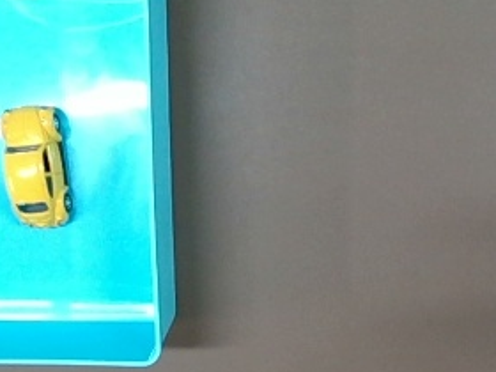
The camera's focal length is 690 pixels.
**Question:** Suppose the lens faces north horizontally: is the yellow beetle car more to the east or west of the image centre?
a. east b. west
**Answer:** b

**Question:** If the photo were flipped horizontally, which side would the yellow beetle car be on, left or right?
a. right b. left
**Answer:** a

